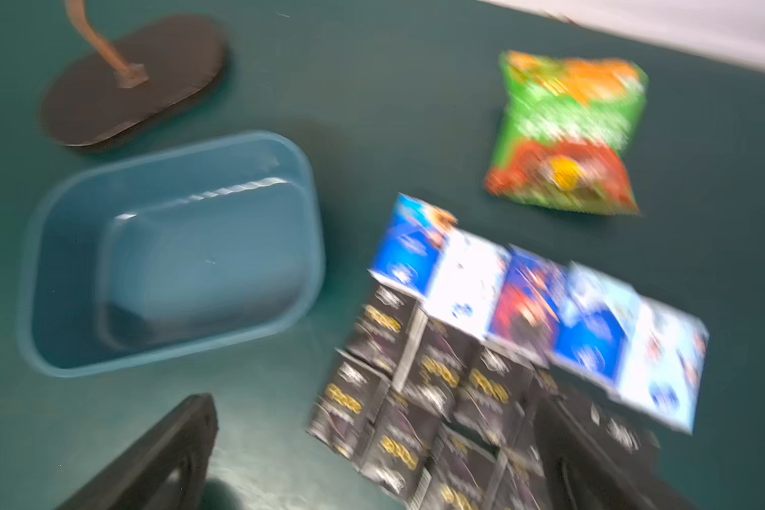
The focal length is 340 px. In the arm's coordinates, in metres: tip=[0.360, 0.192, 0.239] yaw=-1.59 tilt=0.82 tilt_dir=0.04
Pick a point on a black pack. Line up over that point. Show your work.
Black pack: at (349, 401)
Where the gripper would land: (378, 382)
Offset right in the image ≈ -0.024 m
Offset up in the image ≈ -0.013 m
Image right, in the arm's axes = (cos(yaw), sin(yaw)) = (cos(-1.59), sin(-1.59)) = (-0.019, -1.000)
Image up, in the arm's axes = (-sin(yaw), cos(yaw)) = (1.000, -0.019)
Move = offset right × image right + offset up × image up = -0.024 × (-0.019, -1.000) + (-0.013) × (1.000, -0.019) = (-0.013, 0.024) m
New position = tip + move = (0.360, 0.192) + (-0.013, 0.024) = (0.347, 0.216) m
Distance to move = √((-0.013)² + 0.024²) = 0.027 m
Lined up already (within 0.02 m)? 0.027 ≥ 0.02, so no
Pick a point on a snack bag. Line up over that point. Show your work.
Snack bag: at (576, 104)
Where the gripper would land: (378, 382)
Offset right in the image ≈ 0.186 m
Offset up in the image ≈ 0.226 m
Image right, in the arm's axes = (cos(yaw), sin(yaw)) = (cos(-1.59), sin(-1.59)) = (-0.019, -1.000)
Image up, in the arm's axes = (-sin(yaw), cos(yaw)) = (1.000, -0.019)
Move = offset right × image right + offset up × image up = 0.186 × (-0.019, -1.000) + 0.226 × (1.000, -0.019) = (0.222, -0.190) m
New position = tip + move = (0.360, 0.192) + (0.222, -0.190) = (0.582, 0.002) m
Distance to move = √(0.222² + (-0.190)²) = 0.292 m
Lined up already (within 0.02 m)? 0.292 ≥ 0.02, so no
